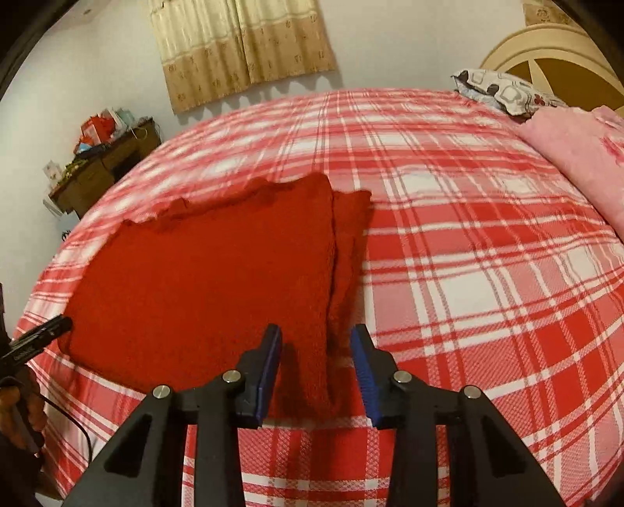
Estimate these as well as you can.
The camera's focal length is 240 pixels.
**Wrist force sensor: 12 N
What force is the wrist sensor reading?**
12 N

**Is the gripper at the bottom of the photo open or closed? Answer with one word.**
Open

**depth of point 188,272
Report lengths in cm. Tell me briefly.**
20.1 centimetres or so.

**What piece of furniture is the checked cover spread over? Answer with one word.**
Bed

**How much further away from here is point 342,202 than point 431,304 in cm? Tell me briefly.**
By about 7.5 centimetres.

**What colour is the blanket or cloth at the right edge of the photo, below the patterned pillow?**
It is pink.

